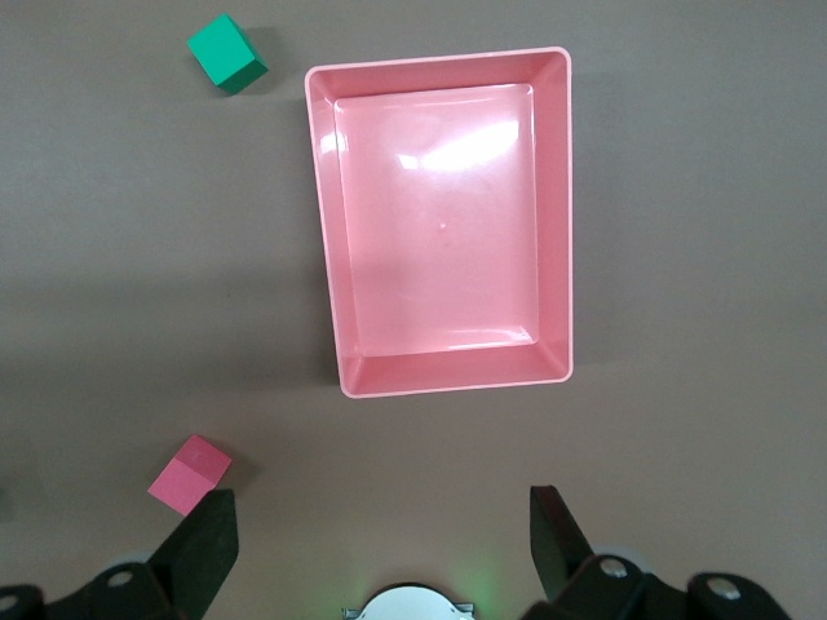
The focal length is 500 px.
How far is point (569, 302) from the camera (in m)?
0.498
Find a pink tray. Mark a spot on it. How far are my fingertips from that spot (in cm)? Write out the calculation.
Where the fingertips would meet: at (383, 494), depth ~ 16.4 cm
Pink tray: at (443, 154), depth ~ 55.3 cm
Forward = object depth - fingertip depth = 55.3 - 16.4 = 38.9 cm
Right of the fingertips ~ 4.1 cm
Down from the fingertips ~ -23.5 cm
Straight-line distance = sqrt(forward**2 + right**2 + down**2) = sqrt(38.9**2 + 4.1**2 + (-23.5)**2) = 45.6 cm
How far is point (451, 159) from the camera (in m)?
0.555
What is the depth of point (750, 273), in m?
0.586
